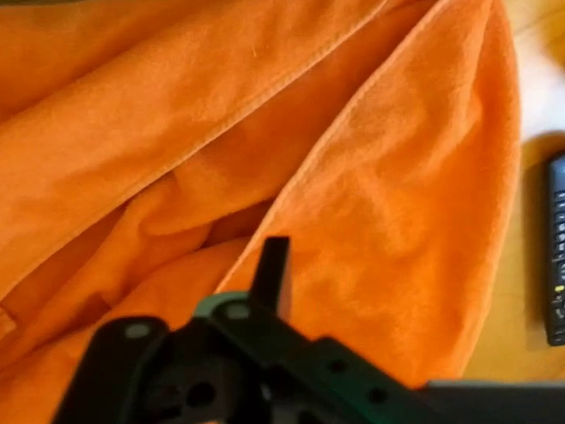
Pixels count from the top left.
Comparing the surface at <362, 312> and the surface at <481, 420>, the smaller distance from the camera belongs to the surface at <481, 420>.
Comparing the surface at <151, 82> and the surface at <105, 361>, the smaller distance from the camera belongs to the surface at <105, 361>.
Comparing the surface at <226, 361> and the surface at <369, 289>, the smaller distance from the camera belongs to the surface at <226, 361>.
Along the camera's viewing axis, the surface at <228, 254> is 40.3 centimeters out.
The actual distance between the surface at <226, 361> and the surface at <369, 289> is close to 34.0 centimeters.
